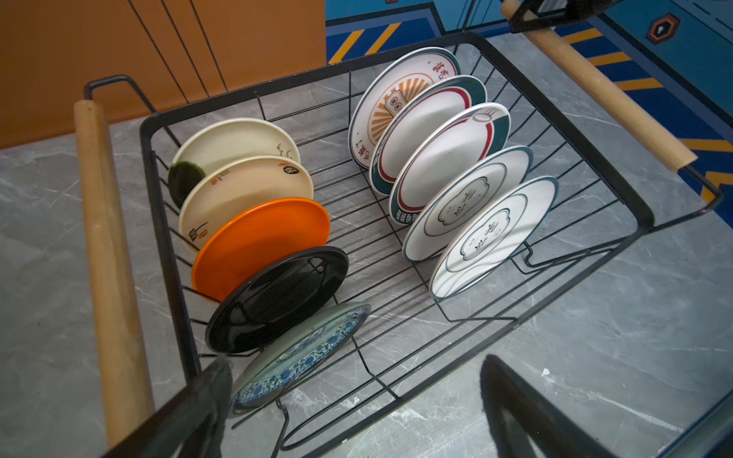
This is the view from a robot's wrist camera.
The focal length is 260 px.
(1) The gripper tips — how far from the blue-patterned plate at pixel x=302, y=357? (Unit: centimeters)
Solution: 17.6
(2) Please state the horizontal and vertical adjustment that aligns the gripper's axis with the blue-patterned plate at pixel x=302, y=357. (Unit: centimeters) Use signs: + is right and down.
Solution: [-5.1, 13.0]
